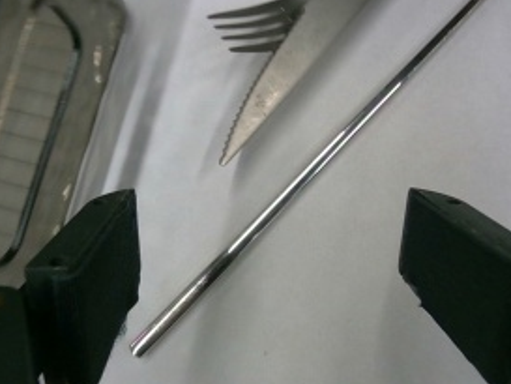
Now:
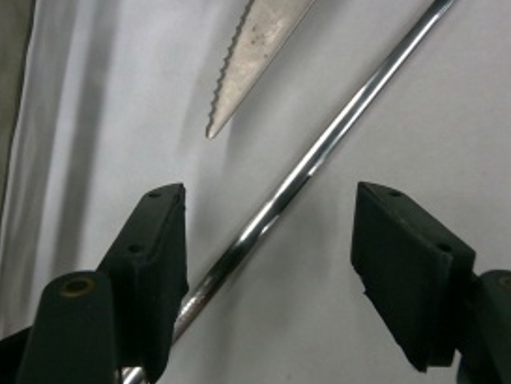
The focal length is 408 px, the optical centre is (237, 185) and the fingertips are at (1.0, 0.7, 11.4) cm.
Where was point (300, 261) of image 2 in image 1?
[280, 262]
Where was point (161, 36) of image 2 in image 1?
[195, 96]
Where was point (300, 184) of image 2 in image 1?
[284, 206]
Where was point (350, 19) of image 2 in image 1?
[327, 94]
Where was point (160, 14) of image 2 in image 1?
[195, 81]
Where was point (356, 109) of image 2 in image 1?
[329, 154]
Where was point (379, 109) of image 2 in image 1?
[344, 157]
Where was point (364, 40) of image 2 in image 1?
[336, 108]
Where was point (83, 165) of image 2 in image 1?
[129, 181]
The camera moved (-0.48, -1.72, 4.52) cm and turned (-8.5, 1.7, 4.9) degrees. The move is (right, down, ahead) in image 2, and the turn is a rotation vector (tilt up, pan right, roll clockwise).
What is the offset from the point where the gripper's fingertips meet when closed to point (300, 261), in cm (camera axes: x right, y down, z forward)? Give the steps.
Match in image 1: (280, 262)
Lens distortion: small
With the camera's turn undone = (280, 262) rotated by (8.5, -1.7, -4.9) degrees = (271, 197)
Parallax in y = 197 - 261 = -64 px
Pixels from centre = 197 - 185 = 12 px
Depth = (focal length · move down - pixels from centre · move ahead) / parallax = (408 · (-1.72) - 12 · 4.52) / (-64) = (-701.76 - 54.24) / (-64) = -756 / (-64) = 11.8 cm
Right of the camera = (x - centre x) · depth / focal length = (300 - 237) · 11.8 / 408 = 1.8 cm
Down from the camera = (y - centre y) · depth / focal length = (261 - 185) · 11.8 / 408 = 2.2 cm
From the fingertips = (right, down, depth) - fingertips = (1.8, 2.2, 11.8) - (1.0, 0.7, 11.4) = (0.8, 1.5, 0.4) cm
If I closed now, would that point be between the fingertips? maybe
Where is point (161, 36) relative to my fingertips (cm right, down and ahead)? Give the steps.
Match in image 1: (195, 96)
Lens distortion: small
With the camera's turn undone = (195, 96) rotated by (8.5, -1.7, -4.9) degrees = (170, 34)
Parallax in x = 170 - 161 = 9 px, too small to triangulate
Depth ≈ 12.1 cm
Right of the camera = (x - centre x) · depth / focal length = (161 - 237) · 12.1 / 408 = -2.3 cm
Down from the camera = (y - centre y) · depth / focal length = (36 - 185) · 12.1 / 408 = -4.4 cm
From the fingertips = (right, down, depth) - fingertips = (-2.3, -4.4, 12.1) - (1.0, 0.7, 11.4) = (-3.3, -5.1, 0.7) cm
If I closed now, would that point be between the fingertips? no
